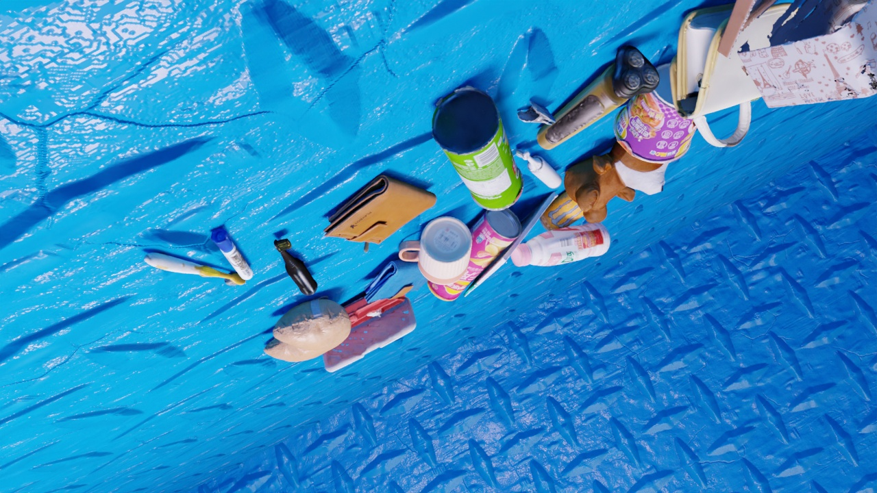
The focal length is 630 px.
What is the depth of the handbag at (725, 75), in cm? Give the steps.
Endpoints: (773, 4), (727, 147)
Physical span ≈ 18.4 cm
Apparent span = √((773 - 727)² + (147 - 4)²) = 150 px
Depth = focal length × physical span / apparent span = 630 × 18.4 / 150 = 77.3 cm
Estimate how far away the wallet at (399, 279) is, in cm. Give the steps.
Endpoints: (364, 297), (426, 279)
Physical span ≈ 11.2 cm
Apparent span = √((426 - 364)² + (297 - 279)²) = 65 px
Depth = focal length × physical span / apparent span = 630 × 11.2 / 65 = 108.6 cm
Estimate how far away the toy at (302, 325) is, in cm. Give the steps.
Endpoints: (265, 353), (345, 309)
Physical span ≈ 15.7 cm
Apparent span = √((345 - 265)² + (353 - 309)²) = 91 px
Depth = focal length × physical span / apparent span = 630 × 15.7 / 91 = 108.7 cm
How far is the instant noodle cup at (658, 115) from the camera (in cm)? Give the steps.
Endpoints: (670, 65), (614, 130)
Physical span ≈ 11.6 cm
Apparent span = √((670 - 614)² + (130 - 65)²) = 86 px
Depth = focal length × physical span / apparent span = 630 × 11.6 / 86 = 85.0 cm
